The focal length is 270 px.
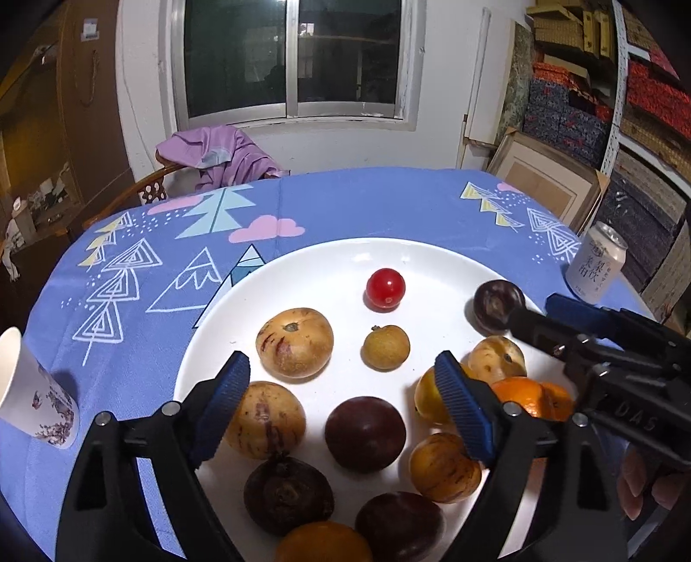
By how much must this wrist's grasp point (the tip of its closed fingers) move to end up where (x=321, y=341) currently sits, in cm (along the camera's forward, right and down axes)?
(1.7, -1.1, -0.3)

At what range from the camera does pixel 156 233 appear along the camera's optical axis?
289 millimetres

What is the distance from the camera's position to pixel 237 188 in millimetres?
360

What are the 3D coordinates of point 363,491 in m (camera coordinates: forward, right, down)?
(0.110, 0.012, 0.110)

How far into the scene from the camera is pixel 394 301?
0.191 m

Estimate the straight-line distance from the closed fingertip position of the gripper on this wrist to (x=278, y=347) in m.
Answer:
0.035

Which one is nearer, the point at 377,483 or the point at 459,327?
the point at 377,483

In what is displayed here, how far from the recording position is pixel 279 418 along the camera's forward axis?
0.104 metres

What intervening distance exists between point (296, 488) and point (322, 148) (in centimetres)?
124.0

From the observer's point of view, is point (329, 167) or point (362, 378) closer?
point (362, 378)

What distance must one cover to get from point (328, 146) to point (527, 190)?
38.48 inches

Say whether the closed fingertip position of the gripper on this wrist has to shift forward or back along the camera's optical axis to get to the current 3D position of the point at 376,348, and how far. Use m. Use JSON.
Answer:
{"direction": "forward", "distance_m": 0.026}

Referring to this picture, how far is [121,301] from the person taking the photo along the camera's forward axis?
20.6 cm

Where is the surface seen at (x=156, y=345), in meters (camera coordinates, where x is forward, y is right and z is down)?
(0.175, -0.151, 0.049)

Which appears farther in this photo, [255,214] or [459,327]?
[255,214]

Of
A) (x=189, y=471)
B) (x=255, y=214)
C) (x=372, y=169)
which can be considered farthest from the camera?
(x=372, y=169)

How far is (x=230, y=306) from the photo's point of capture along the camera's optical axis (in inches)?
6.54

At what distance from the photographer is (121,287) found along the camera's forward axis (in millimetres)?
219

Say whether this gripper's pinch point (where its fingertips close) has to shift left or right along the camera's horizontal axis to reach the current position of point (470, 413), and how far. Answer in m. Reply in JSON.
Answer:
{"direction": "right", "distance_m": 0.042}

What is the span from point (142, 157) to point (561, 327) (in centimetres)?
142.1

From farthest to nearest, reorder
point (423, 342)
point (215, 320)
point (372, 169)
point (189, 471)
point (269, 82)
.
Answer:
point (269, 82) > point (372, 169) > point (423, 342) > point (215, 320) > point (189, 471)

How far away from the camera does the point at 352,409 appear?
0.112 m

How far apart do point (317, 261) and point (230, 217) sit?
0.171 metres

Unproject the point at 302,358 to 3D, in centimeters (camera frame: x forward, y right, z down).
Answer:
(13.9, -2.1, 4.0)

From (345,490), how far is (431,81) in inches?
56.04

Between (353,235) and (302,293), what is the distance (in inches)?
4.56

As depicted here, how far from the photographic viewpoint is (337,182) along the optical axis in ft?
1.255
